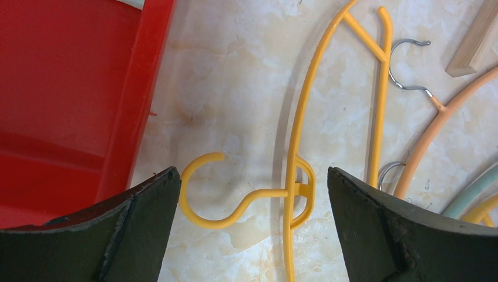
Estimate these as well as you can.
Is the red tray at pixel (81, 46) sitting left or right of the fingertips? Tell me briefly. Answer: It's left for the red tray.
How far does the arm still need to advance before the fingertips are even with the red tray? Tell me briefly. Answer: Estimated 0.098m.
